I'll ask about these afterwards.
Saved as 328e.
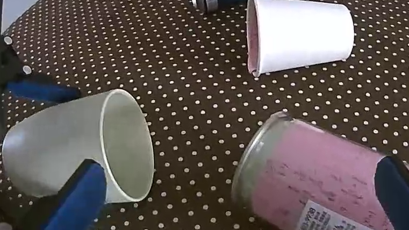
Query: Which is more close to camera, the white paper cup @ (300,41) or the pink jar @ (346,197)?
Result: The pink jar.
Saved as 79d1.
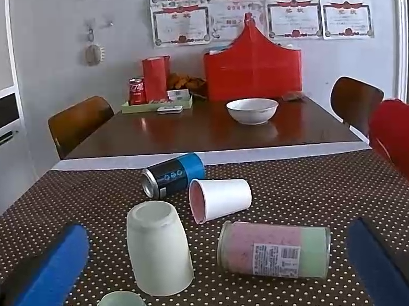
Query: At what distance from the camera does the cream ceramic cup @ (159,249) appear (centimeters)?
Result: 34.9 centimetres.
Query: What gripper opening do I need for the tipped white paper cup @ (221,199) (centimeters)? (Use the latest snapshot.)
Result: 6.3 centimetres.
